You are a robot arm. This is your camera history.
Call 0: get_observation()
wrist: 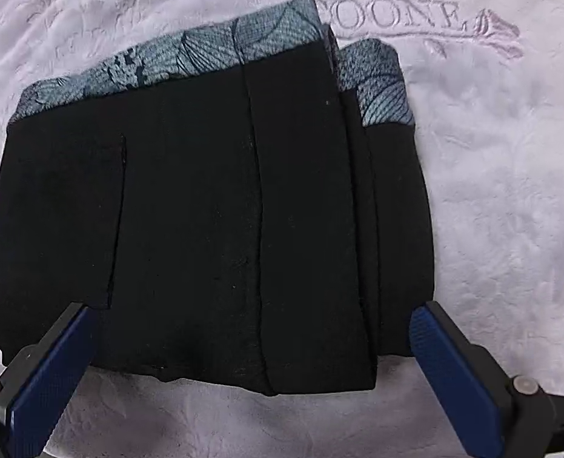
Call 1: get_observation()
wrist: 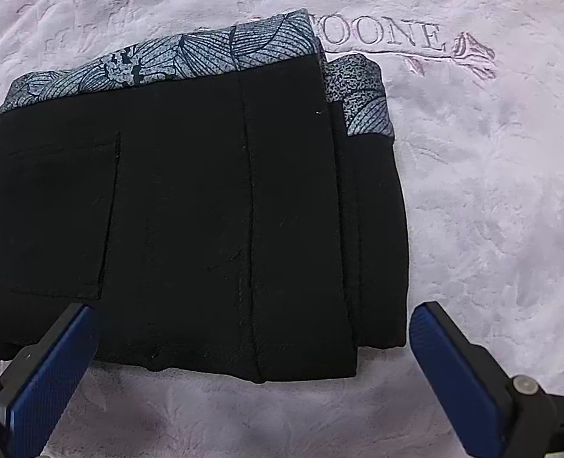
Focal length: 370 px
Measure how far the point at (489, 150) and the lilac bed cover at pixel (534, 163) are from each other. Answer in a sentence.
The distance from the point at (489, 150) to the lilac bed cover at pixel (534, 163) is 1.6 in.
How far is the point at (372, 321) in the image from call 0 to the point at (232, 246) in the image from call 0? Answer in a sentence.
The actual distance between the point at (372, 321) in the image from call 0 and the point at (232, 246) in the image from call 0 is close to 2.5 in.
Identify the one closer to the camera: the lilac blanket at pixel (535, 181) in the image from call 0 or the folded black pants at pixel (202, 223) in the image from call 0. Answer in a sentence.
The lilac blanket at pixel (535, 181) in the image from call 0 and the folded black pants at pixel (202, 223) in the image from call 0 differ in depth, and the closer of them is the folded black pants.
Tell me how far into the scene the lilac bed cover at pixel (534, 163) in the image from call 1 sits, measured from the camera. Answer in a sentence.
The distance between the lens and the lilac bed cover at pixel (534, 163) in the image from call 1 is 8.7 in.
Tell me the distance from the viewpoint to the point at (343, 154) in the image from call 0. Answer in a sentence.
Along the camera's viewing axis, the point at (343, 154) in the image from call 0 is 5.9 in out.
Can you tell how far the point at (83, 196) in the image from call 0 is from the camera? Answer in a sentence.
Seen from the camera, the point at (83, 196) in the image from call 0 lies at a depth of 7.1 in.
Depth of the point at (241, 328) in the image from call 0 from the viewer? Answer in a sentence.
The point at (241, 328) in the image from call 0 sits 5.7 in from the camera.
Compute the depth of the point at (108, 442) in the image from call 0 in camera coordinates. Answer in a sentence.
From the lens, the point at (108, 442) in the image from call 0 is about 8.5 in away.
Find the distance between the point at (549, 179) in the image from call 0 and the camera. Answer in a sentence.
The camera is separated from the point at (549, 179) in the image from call 0 by 7.4 in.
